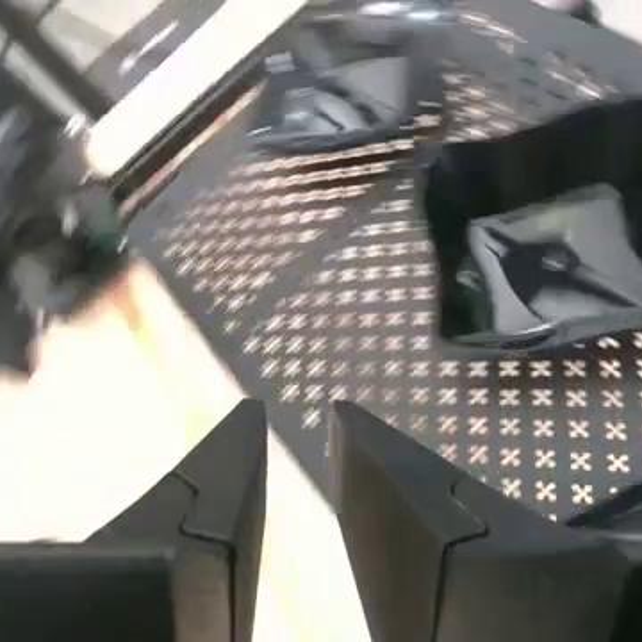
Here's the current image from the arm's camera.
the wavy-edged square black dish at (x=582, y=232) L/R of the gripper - Right.
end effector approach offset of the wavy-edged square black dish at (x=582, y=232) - 5 inches.
